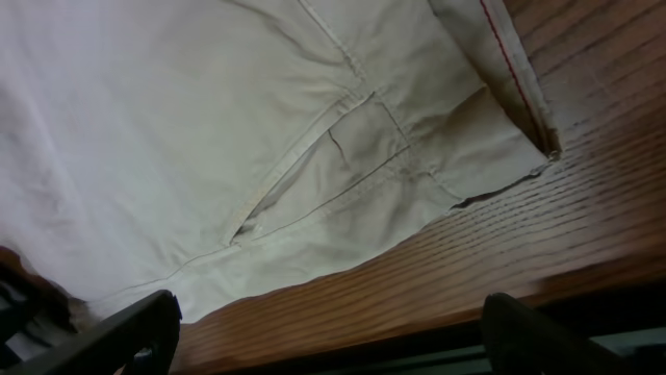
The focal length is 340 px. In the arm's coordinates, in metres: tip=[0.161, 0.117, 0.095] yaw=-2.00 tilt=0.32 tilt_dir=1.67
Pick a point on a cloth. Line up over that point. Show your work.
Cloth: at (244, 136)
Spot straight below the gripper: (380, 162)
Offset right in the image ≈ -0.077 m
Offset up in the image ≈ 0.001 m
Image right, in the arm's axes = (cos(yaw), sin(yaw)) = (cos(-2.00), sin(-2.00)) = (-0.416, -0.909)
Image up, in the arm's axes = (-sin(yaw), cos(yaw)) = (0.909, -0.416)
Move = offset right × image right + offset up × image up = -0.077 × (-0.416, -0.909) + 0.001 × (0.909, -0.416) = (0.033, 0.070) m
Target = tip + move = (0.161, 0.117) + (0.033, 0.070) = (0.194, 0.187) m
Distance to move = √(0.033² + 0.070²) = 0.077 m
Lined up to begin with (within 0.02 m)? 0.077 ≥ 0.02, so no
